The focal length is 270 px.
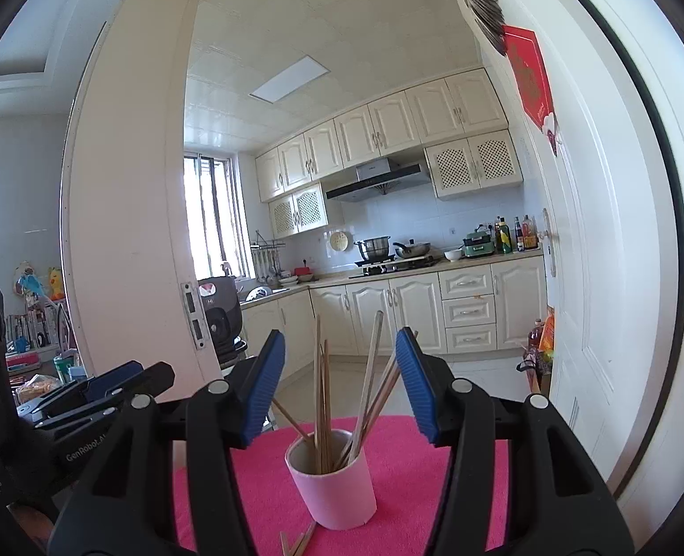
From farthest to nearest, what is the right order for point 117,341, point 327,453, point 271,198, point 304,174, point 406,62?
point 271,198 → point 304,174 → point 406,62 → point 117,341 → point 327,453

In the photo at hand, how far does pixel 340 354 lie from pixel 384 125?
6.905 ft

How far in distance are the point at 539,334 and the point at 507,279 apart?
18.16 inches

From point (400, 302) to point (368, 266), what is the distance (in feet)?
1.504

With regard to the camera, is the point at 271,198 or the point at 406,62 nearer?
the point at 406,62

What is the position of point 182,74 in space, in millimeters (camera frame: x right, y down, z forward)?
(-419, -523, 470)

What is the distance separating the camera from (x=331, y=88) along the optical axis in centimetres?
180.7

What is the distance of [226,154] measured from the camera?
2.611 m

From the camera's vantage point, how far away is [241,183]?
8.820 ft

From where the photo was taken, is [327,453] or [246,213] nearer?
[327,453]

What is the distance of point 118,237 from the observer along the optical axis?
0.370m

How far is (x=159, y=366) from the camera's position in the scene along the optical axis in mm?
143

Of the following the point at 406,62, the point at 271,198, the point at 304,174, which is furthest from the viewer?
the point at 271,198

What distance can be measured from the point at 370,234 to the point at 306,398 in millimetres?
1650

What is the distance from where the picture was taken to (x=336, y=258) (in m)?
2.948

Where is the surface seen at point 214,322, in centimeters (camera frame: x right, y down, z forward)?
(-46.3, 16.5, 91.0)

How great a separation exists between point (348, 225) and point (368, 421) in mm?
2658

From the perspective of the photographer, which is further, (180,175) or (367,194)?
(367,194)

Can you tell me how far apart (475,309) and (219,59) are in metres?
2.453

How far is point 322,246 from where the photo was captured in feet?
9.872

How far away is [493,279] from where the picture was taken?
1.725 metres

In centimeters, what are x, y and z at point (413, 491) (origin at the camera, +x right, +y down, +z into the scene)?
(8.8, 26.4, 25.1)

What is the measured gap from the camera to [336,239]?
2.895 m
